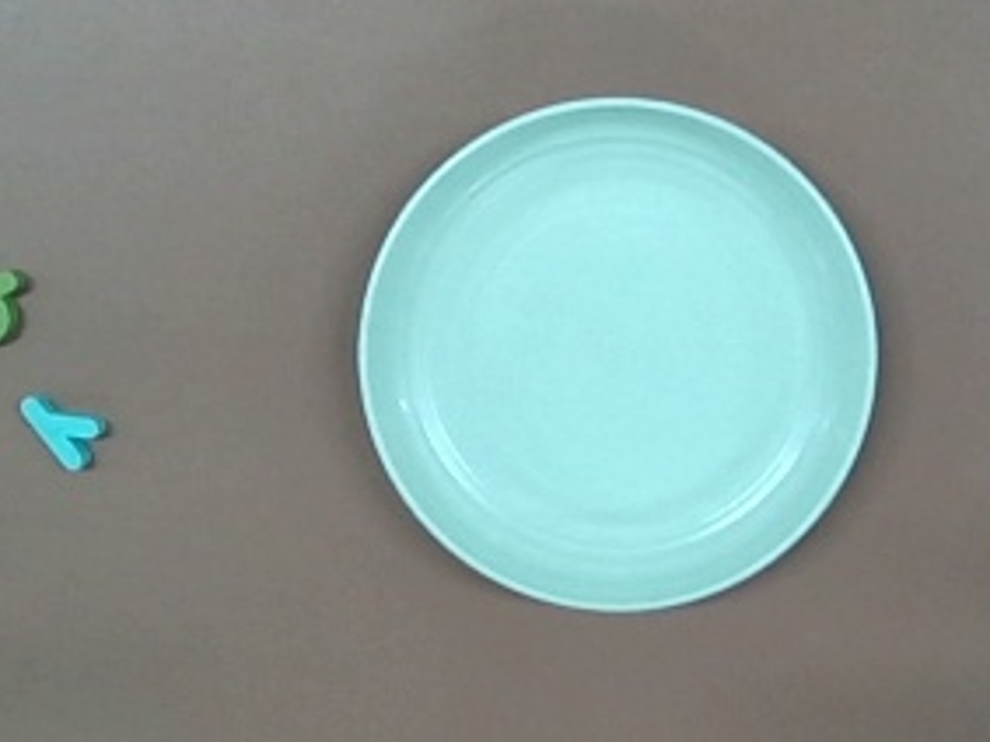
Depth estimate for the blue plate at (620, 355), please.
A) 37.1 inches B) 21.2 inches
B)
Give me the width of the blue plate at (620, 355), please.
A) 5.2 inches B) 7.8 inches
B)
